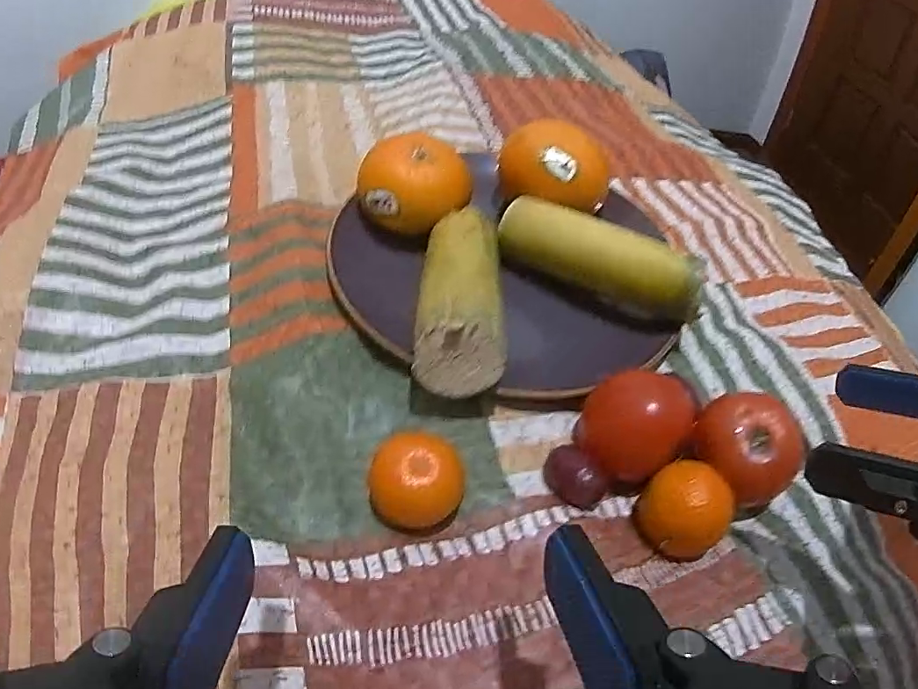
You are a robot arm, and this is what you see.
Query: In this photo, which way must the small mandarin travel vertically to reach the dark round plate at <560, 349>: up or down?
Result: Up.
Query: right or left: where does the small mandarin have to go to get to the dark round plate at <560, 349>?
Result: Right.
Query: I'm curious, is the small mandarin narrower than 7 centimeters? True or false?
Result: True.
